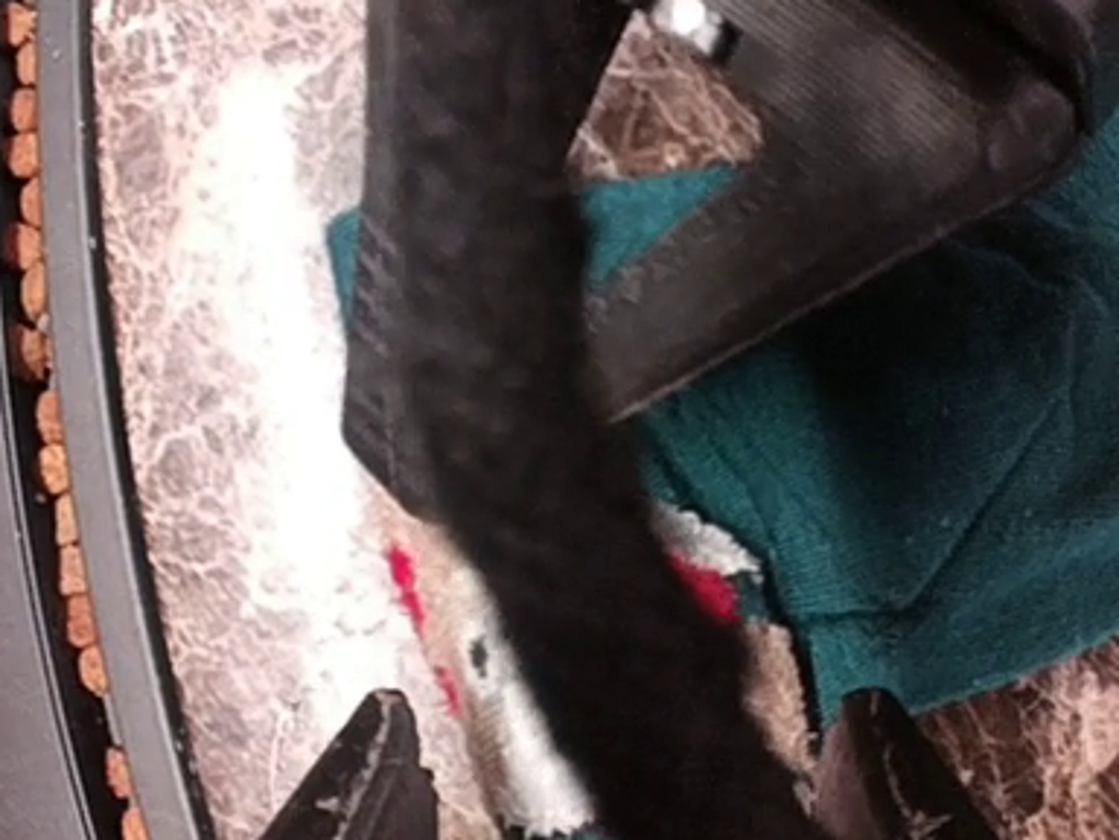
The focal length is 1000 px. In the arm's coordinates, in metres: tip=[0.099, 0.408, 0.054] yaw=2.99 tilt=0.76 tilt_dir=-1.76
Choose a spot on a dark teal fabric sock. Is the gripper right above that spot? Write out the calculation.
Dark teal fabric sock: pixel (1009, 453)
Where the gripper would land: (622, 672)
Offset right in the picture ~ 0.047 m
Offset up in the picture ~ 0.026 m
Picture right, in the arm's axes = (cos(yaw), sin(yaw)) = (cos(2.99), sin(2.99)) = (-0.989, 0.151)
Picture up, in the arm's axes = (-sin(yaw), cos(yaw)) = (-0.151, -0.989)
Move = offset right * picture right + offset up * picture up = 0.047 * (-0.989, 0.151) + 0.026 * (-0.151, -0.989) = (-0.050, -0.019) m
Goal = tip + move = (0.099, 0.408) + (-0.050, -0.019) = (0.049, 0.389) m
Distance to move = sqrt((-0.050)**2 + (-0.019)**2) = 0.053 m
Lined up (within 0.02 m)? 0.053 >= 0.02, so no
